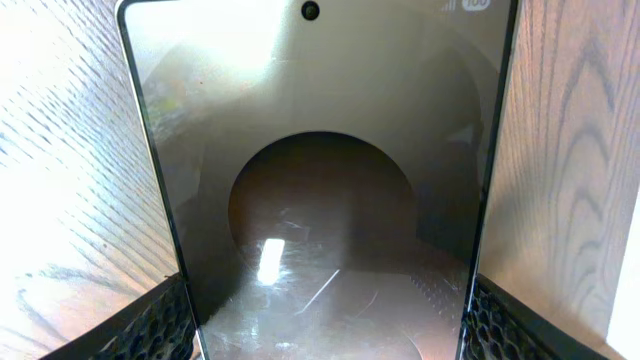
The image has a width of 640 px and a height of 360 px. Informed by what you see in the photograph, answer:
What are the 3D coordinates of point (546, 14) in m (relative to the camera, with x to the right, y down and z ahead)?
(0.174, -0.129, 0.249)

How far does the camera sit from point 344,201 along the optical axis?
0.079 meters

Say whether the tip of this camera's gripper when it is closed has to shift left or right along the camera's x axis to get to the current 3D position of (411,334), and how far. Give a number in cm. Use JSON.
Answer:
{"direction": "right", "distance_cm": 2.6}

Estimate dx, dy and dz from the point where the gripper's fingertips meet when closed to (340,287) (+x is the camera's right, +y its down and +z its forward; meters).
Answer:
(0.006, -0.004, -0.007)

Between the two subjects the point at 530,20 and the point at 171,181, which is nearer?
the point at 171,181

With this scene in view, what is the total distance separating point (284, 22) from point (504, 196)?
0.355m

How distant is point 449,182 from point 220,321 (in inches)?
2.88

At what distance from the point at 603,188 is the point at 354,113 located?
0.498 m

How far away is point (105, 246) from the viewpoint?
0.740ft

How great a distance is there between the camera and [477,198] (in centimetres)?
7.7

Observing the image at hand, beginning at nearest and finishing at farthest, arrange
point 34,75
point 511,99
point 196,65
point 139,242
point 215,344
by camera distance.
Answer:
1. point 196,65
2. point 215,344
3. point 34,75
4. point 139,242
5. point 511,99

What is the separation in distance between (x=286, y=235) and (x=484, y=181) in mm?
50

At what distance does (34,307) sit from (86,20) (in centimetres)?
20.6

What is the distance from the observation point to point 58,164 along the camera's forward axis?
0.619ft

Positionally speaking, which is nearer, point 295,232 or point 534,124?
point 295,232

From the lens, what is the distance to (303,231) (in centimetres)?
8.3

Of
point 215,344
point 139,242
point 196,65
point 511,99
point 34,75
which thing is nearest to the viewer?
point 196,65

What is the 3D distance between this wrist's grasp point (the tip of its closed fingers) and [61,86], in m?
0.177

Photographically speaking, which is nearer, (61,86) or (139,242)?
(61,86)

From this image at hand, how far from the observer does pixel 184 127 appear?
7.2cm

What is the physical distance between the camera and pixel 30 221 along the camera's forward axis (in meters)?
0.200

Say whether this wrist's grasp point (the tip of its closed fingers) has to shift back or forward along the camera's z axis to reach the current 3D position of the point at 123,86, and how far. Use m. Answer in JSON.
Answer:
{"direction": "forward", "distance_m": 0.085}

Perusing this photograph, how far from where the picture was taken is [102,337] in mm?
61

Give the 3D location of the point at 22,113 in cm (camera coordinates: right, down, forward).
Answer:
(-15.9, -3.5, 17.1)

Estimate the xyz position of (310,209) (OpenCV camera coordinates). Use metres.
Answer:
(-0.003, 0.007, 0.080)

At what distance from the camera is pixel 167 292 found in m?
0.082

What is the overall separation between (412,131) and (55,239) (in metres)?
0.245
